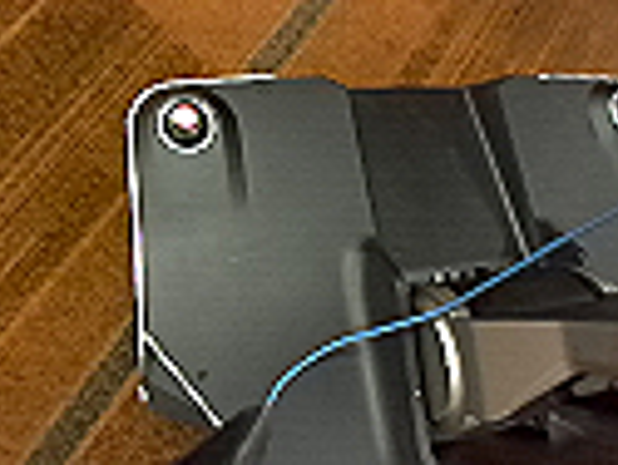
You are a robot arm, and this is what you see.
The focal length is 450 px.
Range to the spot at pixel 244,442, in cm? 9.8
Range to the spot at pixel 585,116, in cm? 54.9
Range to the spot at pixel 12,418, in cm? 63.3
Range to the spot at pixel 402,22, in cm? 83.6
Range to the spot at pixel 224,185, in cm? 43.3
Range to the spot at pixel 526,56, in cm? 90.2
